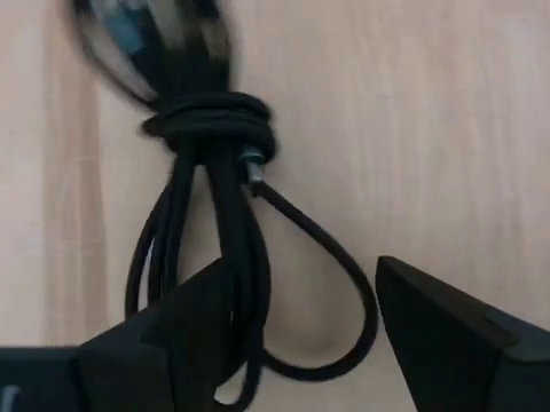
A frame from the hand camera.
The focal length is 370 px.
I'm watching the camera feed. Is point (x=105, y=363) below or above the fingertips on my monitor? Below.
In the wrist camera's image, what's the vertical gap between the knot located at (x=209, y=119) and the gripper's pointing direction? Up 4 centimetres.
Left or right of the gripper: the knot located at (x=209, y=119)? Left.
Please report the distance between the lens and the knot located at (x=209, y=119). Around 11 centimetres.
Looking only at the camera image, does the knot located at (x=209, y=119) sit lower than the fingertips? No.
